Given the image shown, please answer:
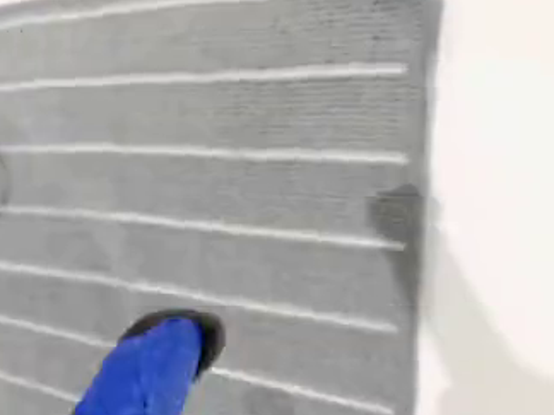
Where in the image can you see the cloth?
[257, 183]

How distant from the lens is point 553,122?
0.203 metres

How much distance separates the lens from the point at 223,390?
0.247 metres

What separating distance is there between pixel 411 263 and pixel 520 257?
2.9 cm

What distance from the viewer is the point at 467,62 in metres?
0.216

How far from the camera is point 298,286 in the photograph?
232 millimetres

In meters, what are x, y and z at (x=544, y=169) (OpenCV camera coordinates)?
(0.069, -0.010, 0.204)

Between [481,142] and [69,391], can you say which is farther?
[69,391]

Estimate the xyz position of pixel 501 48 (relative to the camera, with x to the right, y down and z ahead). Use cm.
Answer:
(6.0, -4.2, 21.1)

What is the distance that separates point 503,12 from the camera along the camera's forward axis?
0.211 metres

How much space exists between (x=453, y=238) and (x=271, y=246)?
0.055 metres

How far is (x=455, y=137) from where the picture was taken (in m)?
0.218

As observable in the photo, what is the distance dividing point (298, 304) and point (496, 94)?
0.268ft

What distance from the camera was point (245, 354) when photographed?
243 millimetres

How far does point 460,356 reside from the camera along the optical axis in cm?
21.4

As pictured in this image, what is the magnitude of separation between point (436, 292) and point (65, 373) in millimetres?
145
